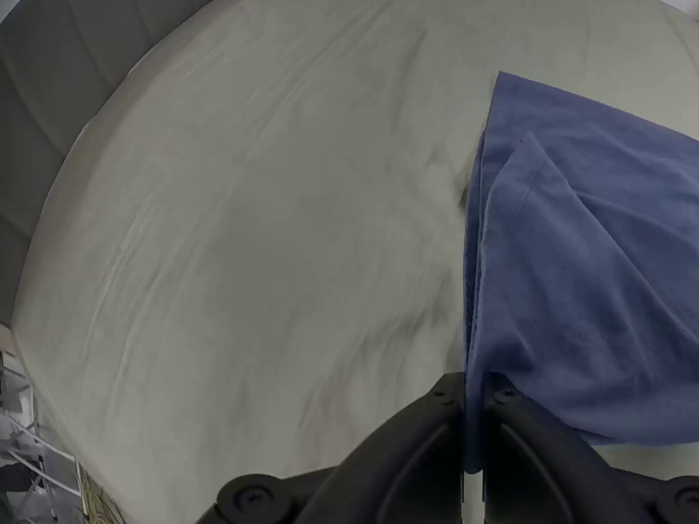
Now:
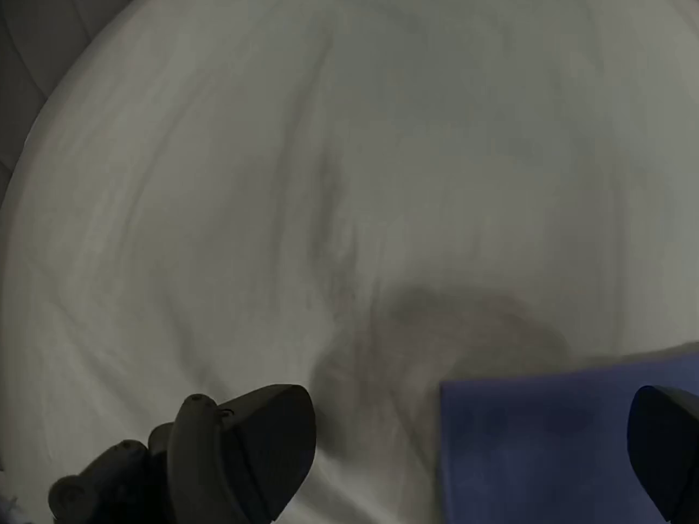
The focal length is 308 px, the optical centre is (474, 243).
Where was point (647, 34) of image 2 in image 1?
[630, 50]
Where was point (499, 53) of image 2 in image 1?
[521, 52]
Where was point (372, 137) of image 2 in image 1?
[454, 77]
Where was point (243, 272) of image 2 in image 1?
[389, 112]
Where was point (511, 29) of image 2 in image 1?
[530, 41]
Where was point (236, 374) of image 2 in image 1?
[377, 144]
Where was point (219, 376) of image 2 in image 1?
[367, 145]
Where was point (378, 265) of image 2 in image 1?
[454, 116]
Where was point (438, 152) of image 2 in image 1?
[485, 85]
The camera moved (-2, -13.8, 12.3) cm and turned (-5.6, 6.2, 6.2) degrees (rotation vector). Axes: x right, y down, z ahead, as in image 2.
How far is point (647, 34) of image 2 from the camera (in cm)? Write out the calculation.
In image 1: (630, 50)
Lens distortion: too large to triangulate
Depth ≈ 24.9 cm
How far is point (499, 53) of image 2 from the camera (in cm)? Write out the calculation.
In image 1: (521, 52)
Lens distortion: too large to triangulate
Depth ≈ 17.4 cm
